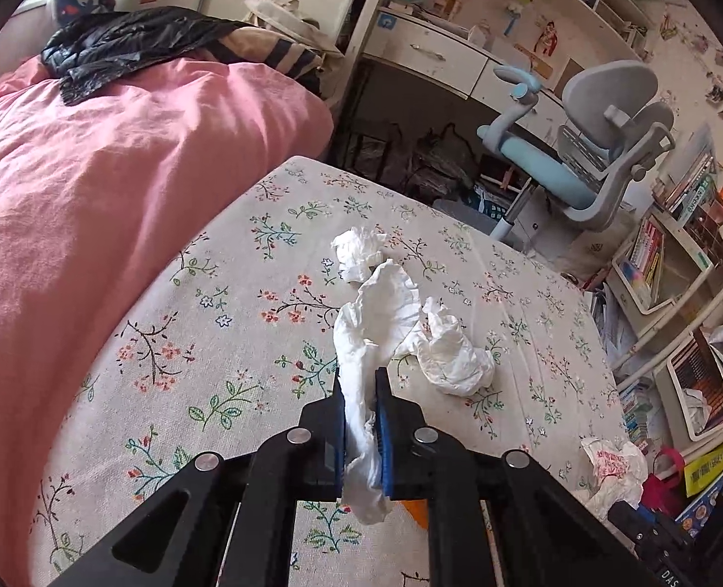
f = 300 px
- Is the white tissue seen at [372, 315] further away from the camera than the point at [408, 254]?
- no
- How far apart are the point at [392, 294] and the white tissue seen at [372, 315] in real space, point to point? Reply in plain English.
- They're about 0.020 m apart.
- In this photo, does the point at [339, 550] lie less than 0.3 m from the point the shot was taken from?
- yes
- Farther one, the point at [511, 345] or the point at [550, 126]? Reply in plain English.
- The point at [550, 126], I'd say.
